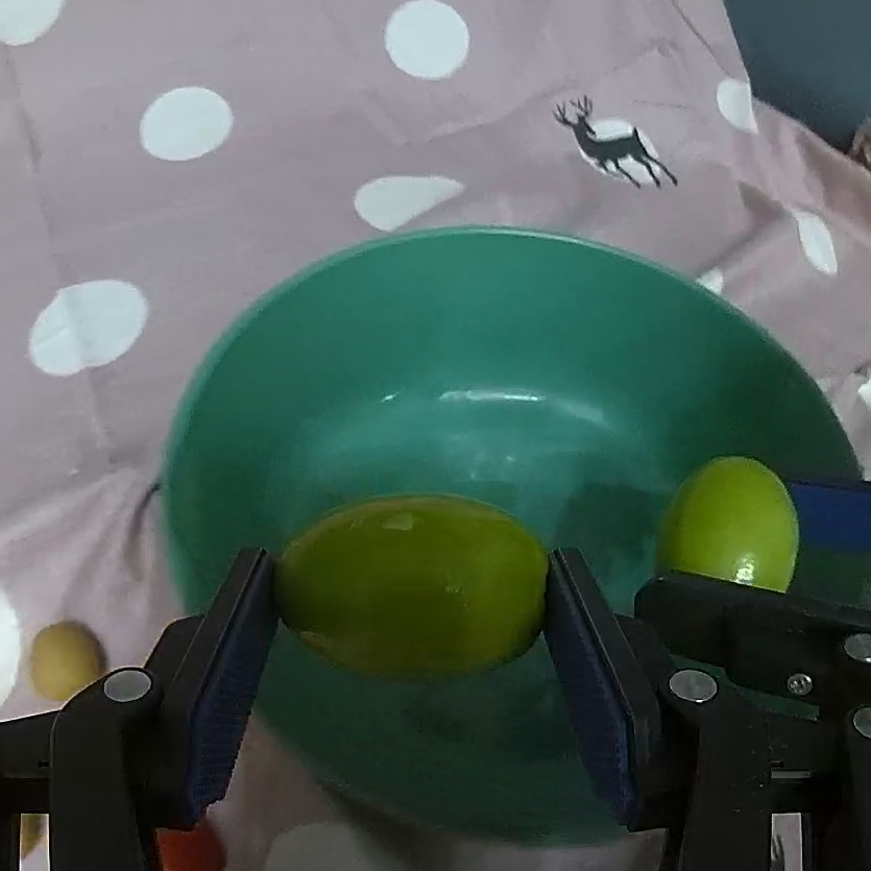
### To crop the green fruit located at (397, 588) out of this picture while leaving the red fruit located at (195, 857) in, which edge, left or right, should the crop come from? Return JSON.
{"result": "right"}

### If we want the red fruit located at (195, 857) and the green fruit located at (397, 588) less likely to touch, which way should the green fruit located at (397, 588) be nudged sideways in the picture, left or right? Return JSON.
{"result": "right"}

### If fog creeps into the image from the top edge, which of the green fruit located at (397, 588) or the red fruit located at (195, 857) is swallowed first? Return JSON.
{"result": "the green fruit"}

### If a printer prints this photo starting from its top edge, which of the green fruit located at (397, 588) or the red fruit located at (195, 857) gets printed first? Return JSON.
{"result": "the green fruit"}

